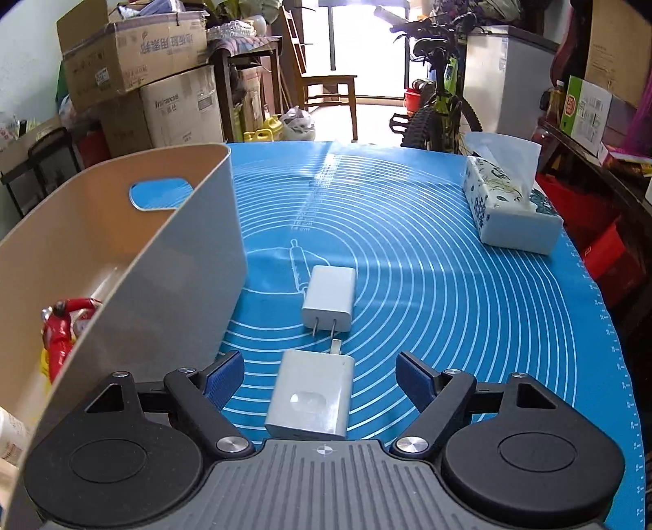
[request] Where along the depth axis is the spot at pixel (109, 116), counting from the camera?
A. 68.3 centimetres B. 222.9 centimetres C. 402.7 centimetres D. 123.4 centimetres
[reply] A.
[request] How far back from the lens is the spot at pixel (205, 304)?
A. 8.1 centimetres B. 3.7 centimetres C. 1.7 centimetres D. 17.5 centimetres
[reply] D.
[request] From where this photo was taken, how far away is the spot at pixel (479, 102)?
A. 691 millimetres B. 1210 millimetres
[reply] B.
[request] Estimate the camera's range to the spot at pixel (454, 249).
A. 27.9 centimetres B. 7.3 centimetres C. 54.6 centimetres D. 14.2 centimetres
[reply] A.
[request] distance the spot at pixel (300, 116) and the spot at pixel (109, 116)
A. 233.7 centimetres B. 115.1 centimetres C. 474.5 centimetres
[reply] B.
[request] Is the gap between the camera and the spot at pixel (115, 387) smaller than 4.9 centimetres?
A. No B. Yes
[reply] A.
